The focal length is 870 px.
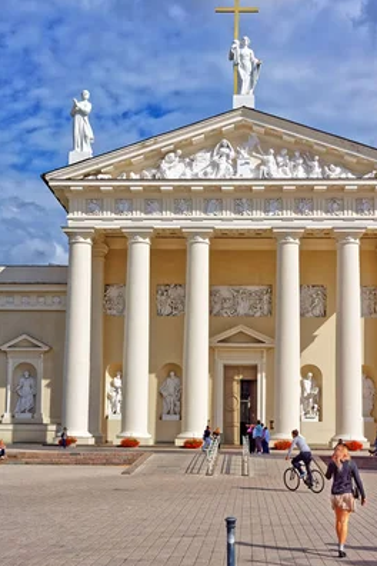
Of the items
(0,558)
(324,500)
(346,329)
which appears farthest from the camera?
(346,329)

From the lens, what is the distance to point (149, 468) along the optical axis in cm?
3020

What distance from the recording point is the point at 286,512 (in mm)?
18117

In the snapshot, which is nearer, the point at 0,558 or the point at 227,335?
the point at 0,558

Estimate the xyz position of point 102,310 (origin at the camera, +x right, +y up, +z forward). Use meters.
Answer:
(-4.46, -1.44, 44.78)

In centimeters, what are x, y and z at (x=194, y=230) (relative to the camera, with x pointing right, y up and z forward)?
(31, 249, 4160)

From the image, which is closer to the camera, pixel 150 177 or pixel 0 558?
pixel 0 558

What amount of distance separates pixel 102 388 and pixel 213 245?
9.46 metres

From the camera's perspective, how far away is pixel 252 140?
42710 mm

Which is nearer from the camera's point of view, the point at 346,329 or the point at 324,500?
the point at 324,500

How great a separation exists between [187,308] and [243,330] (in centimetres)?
512

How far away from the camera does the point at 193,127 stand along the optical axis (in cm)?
4238

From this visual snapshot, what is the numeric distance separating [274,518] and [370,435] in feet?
89.2

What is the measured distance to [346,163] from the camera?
138ft

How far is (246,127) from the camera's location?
42713 mm

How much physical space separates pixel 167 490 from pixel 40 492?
129 inches

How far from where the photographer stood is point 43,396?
4612cm

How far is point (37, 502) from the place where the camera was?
64.2ft

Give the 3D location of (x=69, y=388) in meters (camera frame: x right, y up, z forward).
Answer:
(-5.64, -4.97, 40.94)

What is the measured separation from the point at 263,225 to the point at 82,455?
1462cm

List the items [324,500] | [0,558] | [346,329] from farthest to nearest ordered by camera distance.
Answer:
[346,329], [324,500], [0,558]

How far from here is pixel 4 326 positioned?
4755 centimetres

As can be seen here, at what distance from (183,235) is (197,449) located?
1078 centimetres
